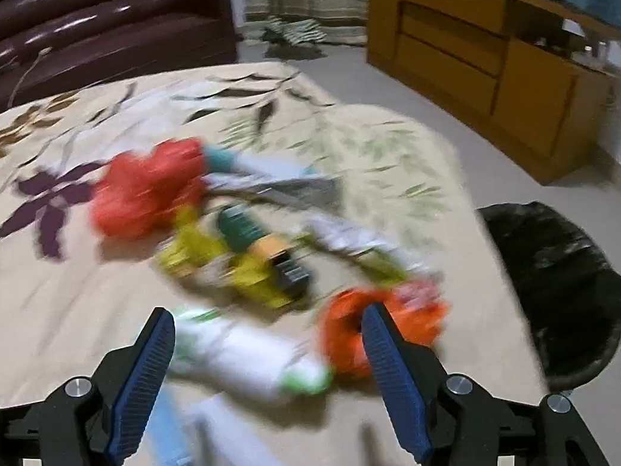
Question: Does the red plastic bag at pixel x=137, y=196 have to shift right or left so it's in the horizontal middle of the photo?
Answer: Right

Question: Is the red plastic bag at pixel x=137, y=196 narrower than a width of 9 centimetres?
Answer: Yes

